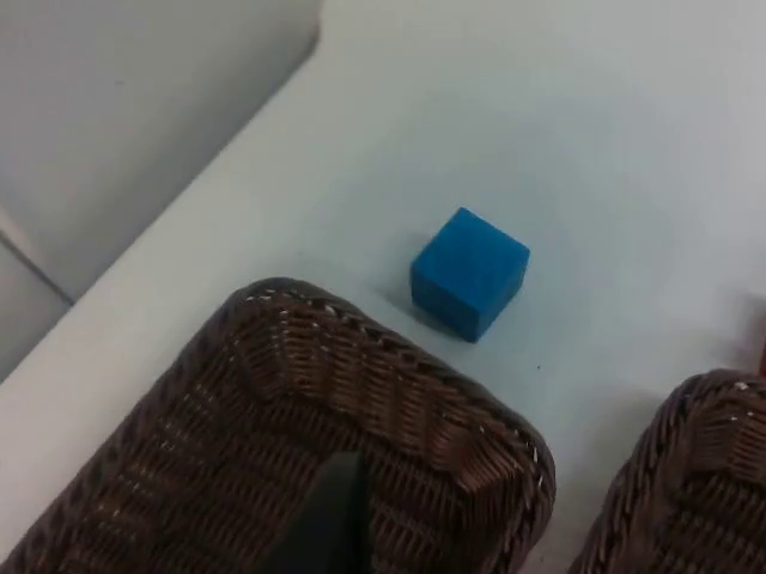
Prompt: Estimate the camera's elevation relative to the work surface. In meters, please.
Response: 0.411

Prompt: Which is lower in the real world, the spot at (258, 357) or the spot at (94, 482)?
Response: spot at (258, 357)

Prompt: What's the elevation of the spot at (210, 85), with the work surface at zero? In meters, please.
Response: 0.015

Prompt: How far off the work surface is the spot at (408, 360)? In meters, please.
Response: 0.066

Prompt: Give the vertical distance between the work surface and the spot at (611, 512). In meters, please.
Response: 0.064

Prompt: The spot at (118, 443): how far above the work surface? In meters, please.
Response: 0.071

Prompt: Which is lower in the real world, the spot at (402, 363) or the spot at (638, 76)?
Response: spot at (638, 76)

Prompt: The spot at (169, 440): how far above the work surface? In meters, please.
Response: 0.053

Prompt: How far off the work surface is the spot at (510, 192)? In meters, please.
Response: 0.000

